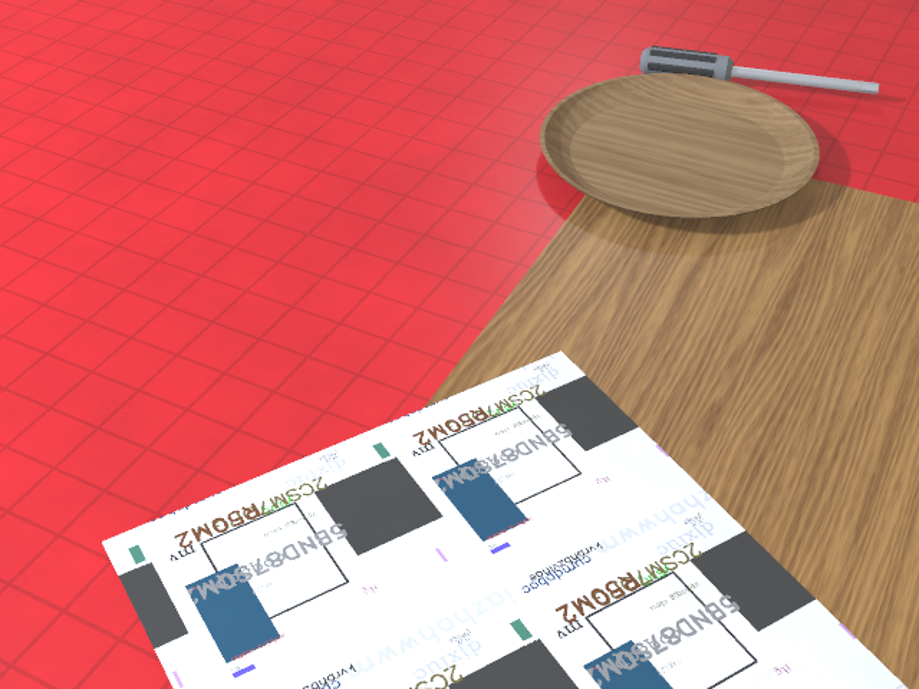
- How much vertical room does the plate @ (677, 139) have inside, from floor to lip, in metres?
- about 0.009 m
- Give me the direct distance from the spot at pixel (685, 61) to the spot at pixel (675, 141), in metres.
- about 0.074 m
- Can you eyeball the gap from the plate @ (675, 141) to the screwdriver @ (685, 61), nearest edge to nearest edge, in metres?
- about 0.007 m
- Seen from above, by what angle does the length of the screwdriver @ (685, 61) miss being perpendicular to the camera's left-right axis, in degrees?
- about 73 degrees
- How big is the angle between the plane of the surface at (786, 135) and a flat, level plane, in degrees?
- about 25 degrees
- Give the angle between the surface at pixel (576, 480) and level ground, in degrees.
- about 0 degrees
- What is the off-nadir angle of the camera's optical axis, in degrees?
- about 50 degrees
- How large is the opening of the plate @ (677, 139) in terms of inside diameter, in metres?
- about 0.143 m
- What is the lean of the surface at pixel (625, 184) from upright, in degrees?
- about 90 degrees
